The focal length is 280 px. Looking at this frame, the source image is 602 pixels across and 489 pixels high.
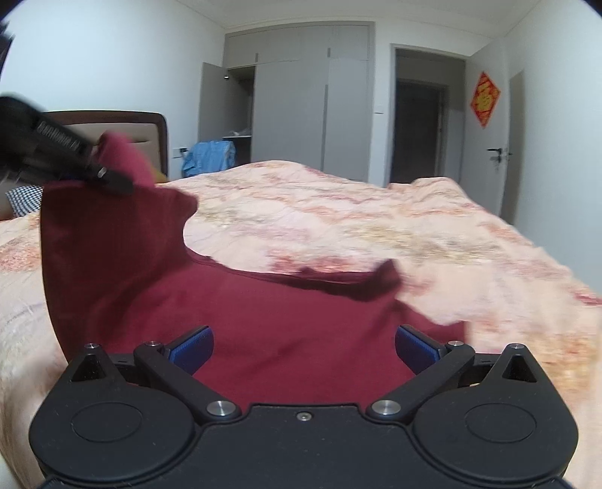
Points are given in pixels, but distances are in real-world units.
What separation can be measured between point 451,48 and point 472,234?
9.279ft

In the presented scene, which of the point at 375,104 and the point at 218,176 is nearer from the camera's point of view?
the point at 218,176

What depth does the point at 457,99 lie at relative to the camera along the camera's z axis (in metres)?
3.167

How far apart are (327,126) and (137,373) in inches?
118.32

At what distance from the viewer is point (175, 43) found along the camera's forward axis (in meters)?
1.952

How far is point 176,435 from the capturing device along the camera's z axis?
4.4 centimetres

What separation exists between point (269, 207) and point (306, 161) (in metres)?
2.262

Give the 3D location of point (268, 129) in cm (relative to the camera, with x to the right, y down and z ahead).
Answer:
(-40.0, -143.0, 287.8)

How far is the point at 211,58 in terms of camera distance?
2518 mm

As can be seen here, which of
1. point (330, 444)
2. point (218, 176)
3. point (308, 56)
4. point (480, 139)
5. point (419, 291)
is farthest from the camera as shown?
point (308, 56)

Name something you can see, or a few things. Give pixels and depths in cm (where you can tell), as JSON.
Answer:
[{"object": "checked cloth", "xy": [22, 198]}, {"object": "red garment", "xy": [282, 319], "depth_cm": 26.6}, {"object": "bedspread", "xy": [357, 214]}, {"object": "blue bag", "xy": [210, 155], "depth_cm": 260.0}, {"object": "brown headboard", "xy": [143, 127], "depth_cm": 176.6}]

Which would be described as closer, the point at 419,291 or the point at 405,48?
the point at 419,291

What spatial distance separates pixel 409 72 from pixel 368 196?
321.2 centimetres

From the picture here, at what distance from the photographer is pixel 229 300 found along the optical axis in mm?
292

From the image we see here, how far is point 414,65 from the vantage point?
2766 mm

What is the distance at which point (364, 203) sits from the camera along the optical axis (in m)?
0.940

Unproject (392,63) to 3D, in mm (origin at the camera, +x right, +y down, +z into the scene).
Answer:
(910, -2032, 2305)

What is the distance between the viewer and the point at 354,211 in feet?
2.585
